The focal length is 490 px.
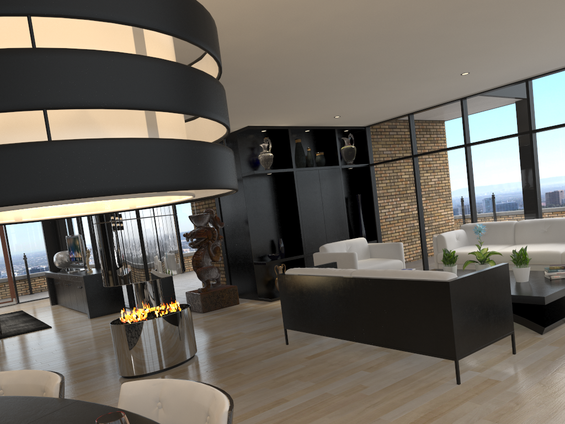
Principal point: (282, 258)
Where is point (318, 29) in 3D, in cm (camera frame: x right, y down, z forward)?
(28, -177, 377)

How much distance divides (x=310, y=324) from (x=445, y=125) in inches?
183

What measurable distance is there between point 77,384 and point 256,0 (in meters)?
3.69

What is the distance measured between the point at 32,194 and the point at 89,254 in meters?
8.77

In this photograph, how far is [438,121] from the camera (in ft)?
25.5

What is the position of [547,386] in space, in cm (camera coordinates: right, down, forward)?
(178, 85, 326)

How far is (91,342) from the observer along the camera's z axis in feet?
21.0

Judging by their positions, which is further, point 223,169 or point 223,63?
point 223,63

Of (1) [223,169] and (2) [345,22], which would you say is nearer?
(1) [223,169]

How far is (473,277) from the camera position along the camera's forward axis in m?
3.58

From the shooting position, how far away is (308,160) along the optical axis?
27.3 feet

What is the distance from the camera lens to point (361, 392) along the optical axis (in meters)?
3.57

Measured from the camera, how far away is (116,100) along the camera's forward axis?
557 mm

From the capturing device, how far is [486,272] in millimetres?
3691

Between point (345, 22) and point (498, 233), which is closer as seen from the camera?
point (345, 22)

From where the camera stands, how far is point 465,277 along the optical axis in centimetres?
352

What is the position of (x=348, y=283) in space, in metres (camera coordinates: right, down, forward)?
(0.57, 0.21, 4.20)

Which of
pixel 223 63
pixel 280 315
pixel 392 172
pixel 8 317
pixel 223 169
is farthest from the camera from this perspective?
pixel 8 317

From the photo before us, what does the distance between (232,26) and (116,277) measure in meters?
2.39

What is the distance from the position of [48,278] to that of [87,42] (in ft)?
36.2

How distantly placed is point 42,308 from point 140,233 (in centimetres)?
705

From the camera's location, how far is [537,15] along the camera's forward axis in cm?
409

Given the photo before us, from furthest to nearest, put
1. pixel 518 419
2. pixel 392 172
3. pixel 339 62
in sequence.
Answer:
pixel 392 172 → pixel 339 62 → pixel 518 419
